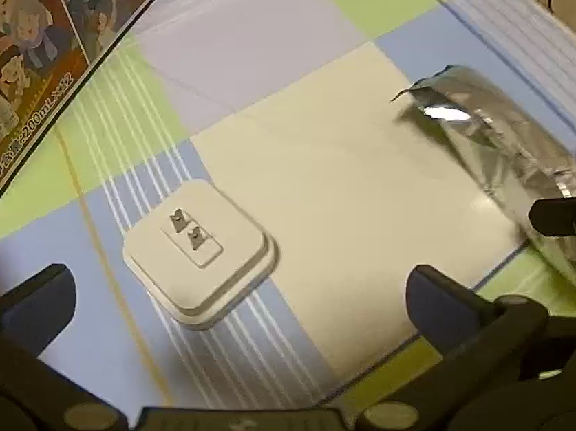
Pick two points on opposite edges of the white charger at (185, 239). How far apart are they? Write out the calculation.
Real size ≈ 6.3 cm
Edge pixels: (155, 207), (241, 298)
Apparent size = √((241 - 155)² + (298 - 207)²) = 125 px
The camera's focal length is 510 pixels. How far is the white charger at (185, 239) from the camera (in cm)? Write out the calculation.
Depth = focal length · real size / apparent size = 510 · 6.3 / 125 = 25.7 cm
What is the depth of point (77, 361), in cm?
24.3
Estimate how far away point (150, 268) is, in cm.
24.0
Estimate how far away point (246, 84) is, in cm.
33.7
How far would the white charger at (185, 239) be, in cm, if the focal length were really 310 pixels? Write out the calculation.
Depth = focal length · real size / apparent size = 310 · 6.3 / 125 = 15.6 cm
